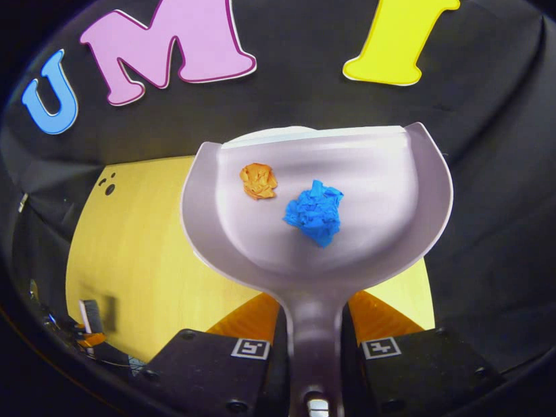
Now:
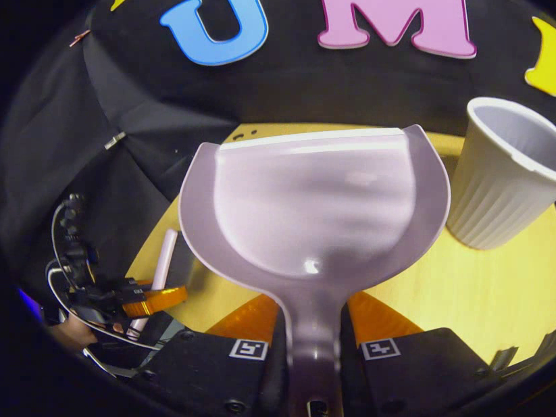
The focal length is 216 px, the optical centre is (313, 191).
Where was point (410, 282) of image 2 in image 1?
hidden
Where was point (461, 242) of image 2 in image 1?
hidden
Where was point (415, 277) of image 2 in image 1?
hidden
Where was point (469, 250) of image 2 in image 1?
hidden
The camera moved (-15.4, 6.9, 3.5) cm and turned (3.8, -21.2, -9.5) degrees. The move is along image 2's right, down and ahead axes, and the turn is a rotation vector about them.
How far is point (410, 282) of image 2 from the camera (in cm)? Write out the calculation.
Match in image 1: hidden, so can't triangulate
Estimated depth ≈ 32.6 cm
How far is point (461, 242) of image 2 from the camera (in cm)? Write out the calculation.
Match in image 1: hidden, so can't triangulate
Estimated depth ≈ 35.3 cm
